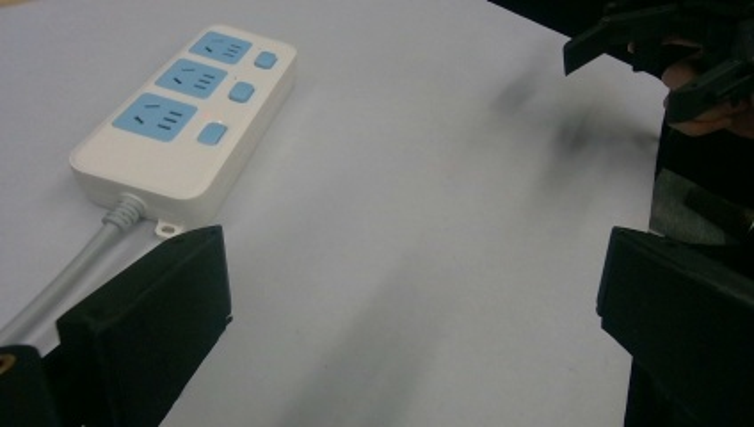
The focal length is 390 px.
(1) Suppose the blue switch at (212,130) gets flicked horizontally so it leaves the picture as soon as possible. Does it go left or right?
a) right
b) left
Solution: b
(2) Which side edge, left or right, would the blue switch at (212,130) leave the frame through if it took the longest horizontal path out?
a) left
b) right
Solution: b
